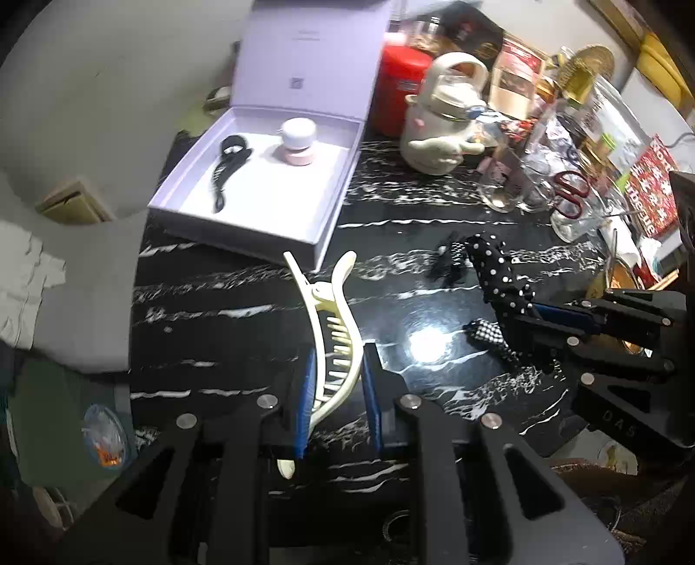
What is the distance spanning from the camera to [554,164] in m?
0.295

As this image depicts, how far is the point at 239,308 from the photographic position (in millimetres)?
279

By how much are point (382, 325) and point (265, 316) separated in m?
0.126

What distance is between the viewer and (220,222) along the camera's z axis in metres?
0.256

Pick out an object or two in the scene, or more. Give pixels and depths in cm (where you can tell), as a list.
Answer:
- small pink-and-white jar [298,141]: 32.8 cm
- open lilac cardboard box [195,208]
- black marbled tabletop [243,330]: 26.9 cm
- cream hair clip [334,347]
- black hair clip [228,167]: 33.7 cm

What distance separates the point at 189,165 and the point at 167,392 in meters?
0.297

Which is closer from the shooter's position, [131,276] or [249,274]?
[249,274]

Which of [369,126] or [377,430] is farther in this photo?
[369,126]

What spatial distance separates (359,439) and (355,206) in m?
0.280

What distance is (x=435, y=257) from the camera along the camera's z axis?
323 millimetres

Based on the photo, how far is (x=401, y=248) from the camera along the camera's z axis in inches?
12.74

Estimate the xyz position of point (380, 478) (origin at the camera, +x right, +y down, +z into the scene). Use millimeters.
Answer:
(41, 202, 212)

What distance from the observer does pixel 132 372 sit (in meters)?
0.233

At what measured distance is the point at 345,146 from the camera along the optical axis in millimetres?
388

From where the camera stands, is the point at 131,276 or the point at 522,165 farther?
the point at 131,276

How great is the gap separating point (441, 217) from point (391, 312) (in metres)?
0.163

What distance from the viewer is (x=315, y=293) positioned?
0.448ft

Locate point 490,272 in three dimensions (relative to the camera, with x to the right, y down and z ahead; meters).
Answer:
(0.088, -0.003, 0.139)
